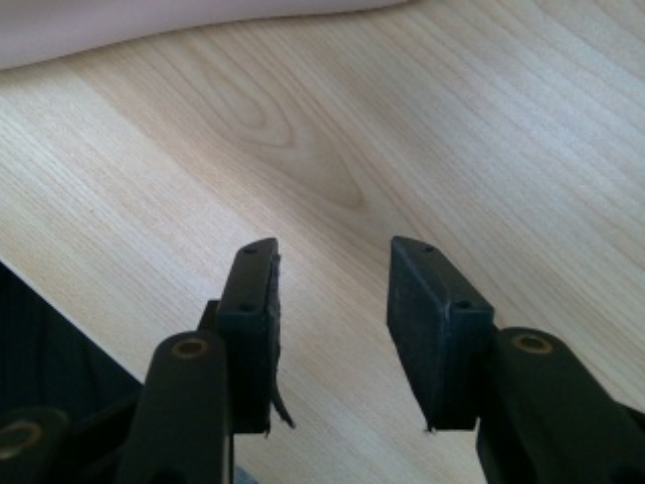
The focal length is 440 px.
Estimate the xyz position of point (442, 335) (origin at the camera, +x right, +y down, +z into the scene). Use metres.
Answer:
(0.020, 0.015, 0.073)

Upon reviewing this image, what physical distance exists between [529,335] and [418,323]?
1.9 centimetres

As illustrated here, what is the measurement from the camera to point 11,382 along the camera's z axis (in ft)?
0.814

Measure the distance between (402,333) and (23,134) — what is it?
17.0 cm

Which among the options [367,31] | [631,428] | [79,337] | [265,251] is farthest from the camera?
[79,337]

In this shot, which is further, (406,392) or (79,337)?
(79,337)

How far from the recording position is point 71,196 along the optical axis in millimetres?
173

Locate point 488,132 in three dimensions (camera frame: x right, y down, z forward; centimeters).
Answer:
(6.4, -4.2, 17.2)

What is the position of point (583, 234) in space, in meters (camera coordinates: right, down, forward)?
(0.101, -0.003, 0.176)

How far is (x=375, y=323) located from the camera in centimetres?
18.0

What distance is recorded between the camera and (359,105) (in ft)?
0.558

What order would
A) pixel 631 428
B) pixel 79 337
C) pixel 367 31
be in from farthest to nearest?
pixel 79 337
pixel 367 31
pixel 631 428

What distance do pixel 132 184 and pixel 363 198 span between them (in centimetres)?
9.3

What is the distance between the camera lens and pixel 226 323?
7.2 centimetres

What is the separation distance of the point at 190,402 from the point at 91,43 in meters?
0.147

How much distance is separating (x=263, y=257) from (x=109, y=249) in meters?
0.110

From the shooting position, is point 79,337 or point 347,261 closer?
point 347,261

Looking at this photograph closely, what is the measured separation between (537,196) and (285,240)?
10.0 cm

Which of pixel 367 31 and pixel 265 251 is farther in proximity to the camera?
pixel 367 31

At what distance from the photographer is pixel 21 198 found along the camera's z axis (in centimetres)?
17.3

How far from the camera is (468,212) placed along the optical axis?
17.5 cm

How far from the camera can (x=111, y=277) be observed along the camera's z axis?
177 millimetres

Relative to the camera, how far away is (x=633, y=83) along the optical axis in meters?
0.170
